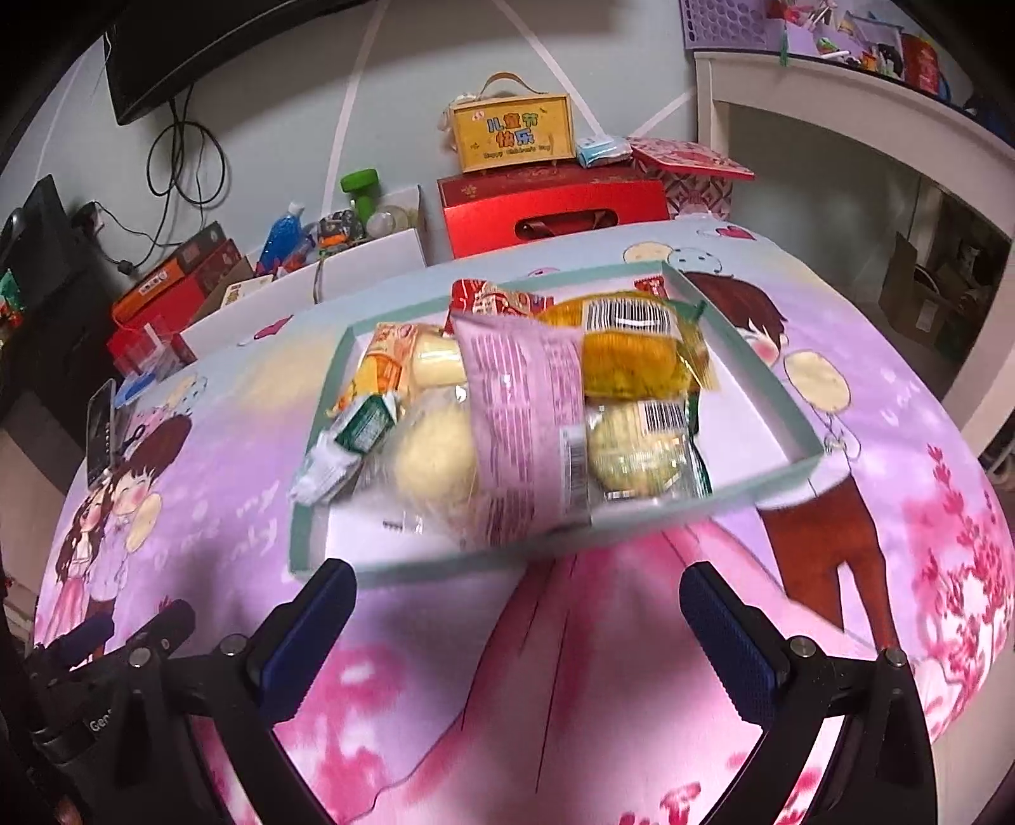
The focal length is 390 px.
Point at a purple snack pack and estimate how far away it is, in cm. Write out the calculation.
Position in the image: (523, 365)
Edge pixels: (516, 316), (541, 532)
Size in the image = sqrt((541 - 516)^2 + (532 - 316)^2) = 217 px
Actual size: about 9.0 cm
Depth = focal length * actual size / size in the image = 390 * 9.0 / 217 = 16.2 cm
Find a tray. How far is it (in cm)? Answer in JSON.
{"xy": [759, 448], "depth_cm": 20.1}
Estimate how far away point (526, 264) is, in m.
0.389
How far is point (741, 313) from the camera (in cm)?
27.2
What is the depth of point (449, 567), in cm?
17.8
